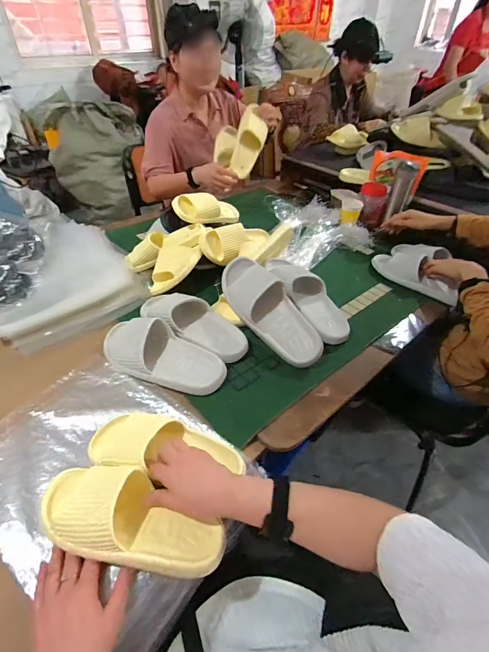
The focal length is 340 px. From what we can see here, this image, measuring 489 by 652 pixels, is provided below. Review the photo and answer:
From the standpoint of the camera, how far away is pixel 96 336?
79.6 centimetres

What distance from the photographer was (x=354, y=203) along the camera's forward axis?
1.256 m

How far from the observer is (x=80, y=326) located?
31.12 inches

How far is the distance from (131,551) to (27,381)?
1.479 ft

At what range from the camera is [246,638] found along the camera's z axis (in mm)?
482

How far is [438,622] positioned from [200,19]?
5.152 ft

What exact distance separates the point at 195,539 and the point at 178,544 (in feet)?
0.070

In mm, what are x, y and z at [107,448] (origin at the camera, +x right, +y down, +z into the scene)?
(-220, 196, 549)

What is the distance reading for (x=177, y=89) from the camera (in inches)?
52.20

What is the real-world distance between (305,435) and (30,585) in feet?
1.406

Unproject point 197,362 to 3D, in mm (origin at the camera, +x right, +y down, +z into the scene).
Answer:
(-93, 72, 678)

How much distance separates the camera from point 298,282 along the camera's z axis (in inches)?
31.75

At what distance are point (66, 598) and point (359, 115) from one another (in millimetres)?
2608

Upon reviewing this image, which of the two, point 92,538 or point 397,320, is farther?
point 397,320

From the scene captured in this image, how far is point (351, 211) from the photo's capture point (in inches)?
49.39

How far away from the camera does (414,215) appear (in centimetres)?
109.2

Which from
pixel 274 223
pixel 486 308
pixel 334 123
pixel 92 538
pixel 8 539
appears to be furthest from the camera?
pixel 334 123

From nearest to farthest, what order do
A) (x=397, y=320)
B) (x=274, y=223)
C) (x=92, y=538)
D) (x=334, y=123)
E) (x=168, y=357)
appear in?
(x=92, y=538)
(x=168, y=357)
(x=397, y=320)
(x=274, y=223)
(x=334, y=123)

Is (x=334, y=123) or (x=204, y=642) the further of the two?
(x=334, y=123)

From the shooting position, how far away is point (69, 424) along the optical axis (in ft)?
1.976

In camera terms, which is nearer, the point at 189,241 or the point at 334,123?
the point at 189,241

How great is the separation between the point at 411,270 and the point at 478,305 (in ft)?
0.747

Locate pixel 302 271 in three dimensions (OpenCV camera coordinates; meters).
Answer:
(0.156, -0.146, 0.893)
